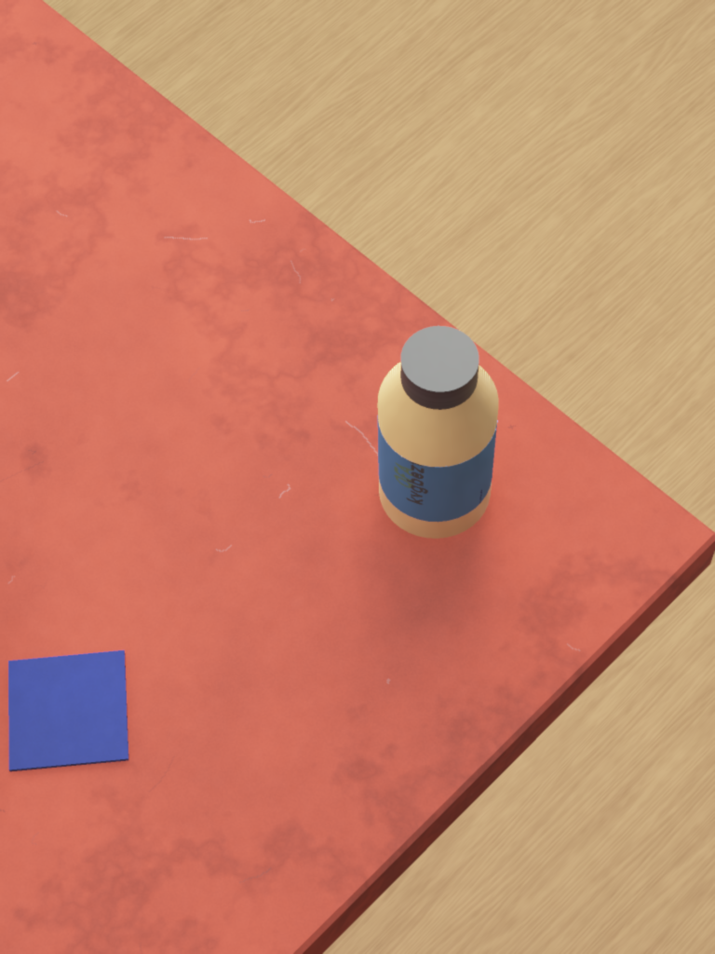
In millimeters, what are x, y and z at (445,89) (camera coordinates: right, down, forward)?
(90, -397, 1951)

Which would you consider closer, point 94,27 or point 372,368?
point 372,368

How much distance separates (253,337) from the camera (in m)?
0.855

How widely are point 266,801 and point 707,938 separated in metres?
0.864

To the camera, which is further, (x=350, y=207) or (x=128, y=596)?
(x=350, y=207)

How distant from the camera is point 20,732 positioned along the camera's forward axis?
762 millimetres

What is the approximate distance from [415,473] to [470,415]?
1.47 inches

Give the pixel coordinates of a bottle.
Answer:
[437, 435]

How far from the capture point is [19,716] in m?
0.765

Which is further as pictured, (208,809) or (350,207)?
(350,207)

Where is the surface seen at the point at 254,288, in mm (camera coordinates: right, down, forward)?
(-47, -86, 869)

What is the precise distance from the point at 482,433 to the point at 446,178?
1184 millimetres

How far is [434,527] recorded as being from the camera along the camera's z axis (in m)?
0.796

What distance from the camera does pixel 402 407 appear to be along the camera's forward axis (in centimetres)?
73.9

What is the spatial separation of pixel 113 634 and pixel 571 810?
85.9 cm

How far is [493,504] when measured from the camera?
2.663 ft

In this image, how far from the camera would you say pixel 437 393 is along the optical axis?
0.720 m

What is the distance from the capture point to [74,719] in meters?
0.764
